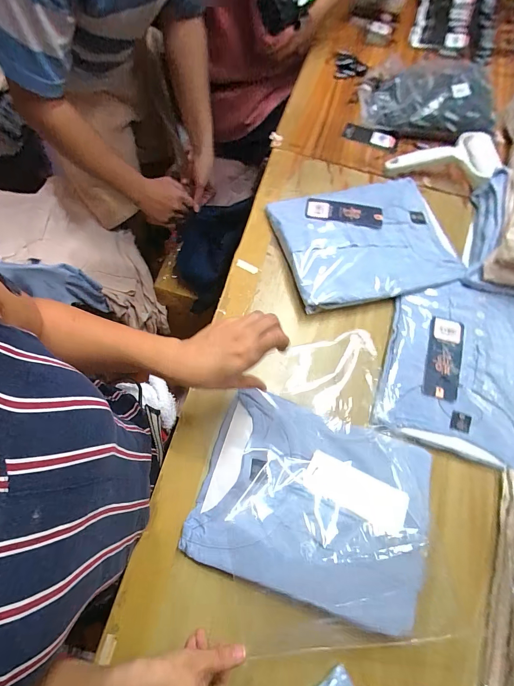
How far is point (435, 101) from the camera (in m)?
0.593
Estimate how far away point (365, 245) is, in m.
0.496
